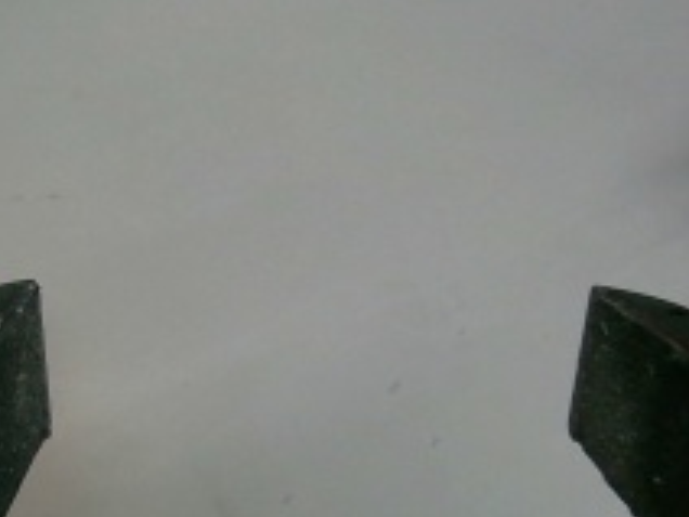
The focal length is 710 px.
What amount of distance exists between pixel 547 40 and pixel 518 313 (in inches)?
7.79

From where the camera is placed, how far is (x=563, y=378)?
0.253 meters

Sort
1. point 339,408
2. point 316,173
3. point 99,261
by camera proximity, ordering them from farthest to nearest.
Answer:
point 316,173, point 99,261, point 339,408

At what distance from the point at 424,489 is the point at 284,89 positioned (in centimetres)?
20.3

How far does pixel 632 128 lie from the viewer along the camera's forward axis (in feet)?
1.179

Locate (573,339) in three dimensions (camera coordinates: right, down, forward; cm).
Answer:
(8.0, 2.9, 26.5)

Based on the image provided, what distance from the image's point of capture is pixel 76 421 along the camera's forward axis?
21.0 centimetres

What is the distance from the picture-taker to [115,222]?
0.879 feet

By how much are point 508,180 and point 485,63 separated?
0.299 ft

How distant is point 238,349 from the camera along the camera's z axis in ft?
0.782

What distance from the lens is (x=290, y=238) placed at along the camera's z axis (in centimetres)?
27.6

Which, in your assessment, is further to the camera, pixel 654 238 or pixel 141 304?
pixel 654 238

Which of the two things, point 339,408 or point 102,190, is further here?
point 102,190

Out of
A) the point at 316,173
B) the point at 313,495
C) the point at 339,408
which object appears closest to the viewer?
the point at 313,495

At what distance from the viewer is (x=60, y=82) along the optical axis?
322mm

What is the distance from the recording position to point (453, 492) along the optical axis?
21.7cm

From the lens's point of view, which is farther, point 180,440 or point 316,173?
point 316,173

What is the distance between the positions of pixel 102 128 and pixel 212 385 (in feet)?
0.463

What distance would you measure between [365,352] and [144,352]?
0.076 m

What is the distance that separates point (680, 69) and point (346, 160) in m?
0.204

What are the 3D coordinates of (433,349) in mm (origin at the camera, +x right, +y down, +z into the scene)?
(30, 32, 252)

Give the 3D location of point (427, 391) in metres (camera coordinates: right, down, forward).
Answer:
(0.026, 0.045, 0.240)

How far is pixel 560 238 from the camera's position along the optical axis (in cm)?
30.0
